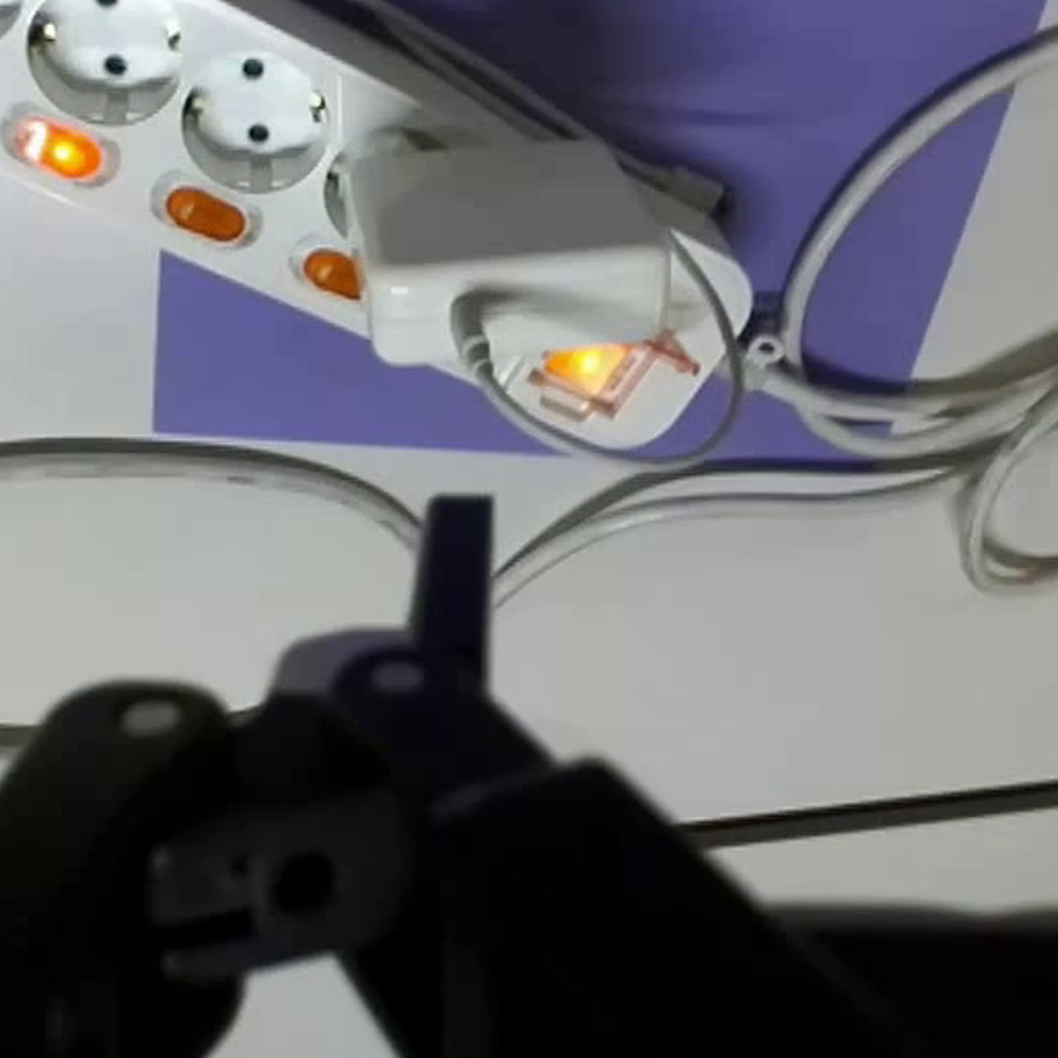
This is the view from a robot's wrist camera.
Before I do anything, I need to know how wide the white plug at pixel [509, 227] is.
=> 7.3 centimetres
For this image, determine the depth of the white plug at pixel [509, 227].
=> 36.9 centimetres
